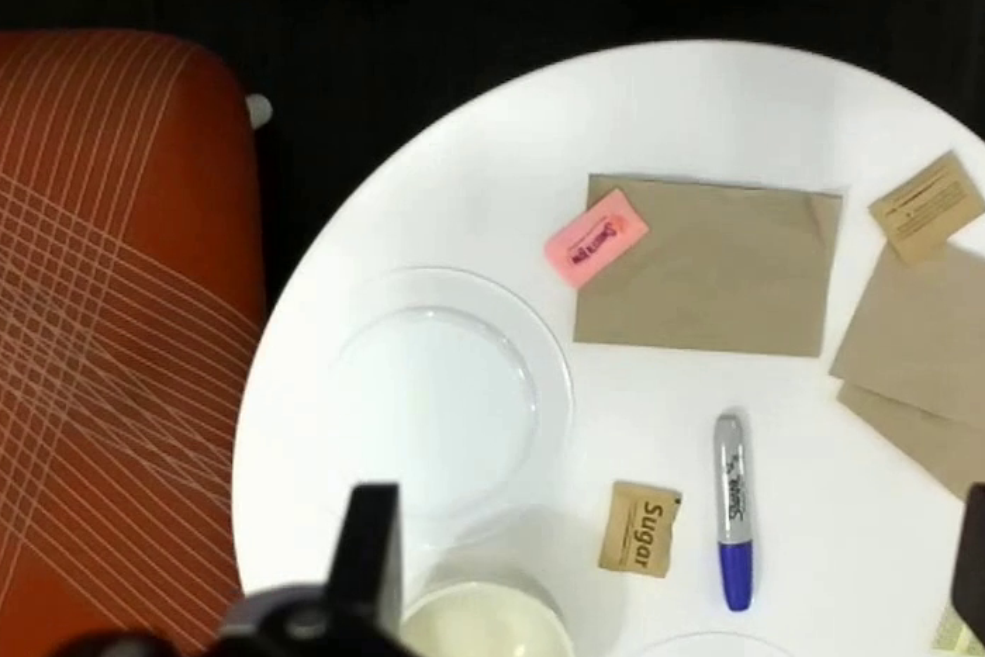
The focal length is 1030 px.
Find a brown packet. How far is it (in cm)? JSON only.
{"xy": [642, 531], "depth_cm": 69.7}
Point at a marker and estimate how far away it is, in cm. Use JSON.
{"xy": [735, 507], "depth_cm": 68.1}
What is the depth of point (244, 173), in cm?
95.2
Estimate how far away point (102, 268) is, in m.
0.91
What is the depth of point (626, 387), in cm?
67.5
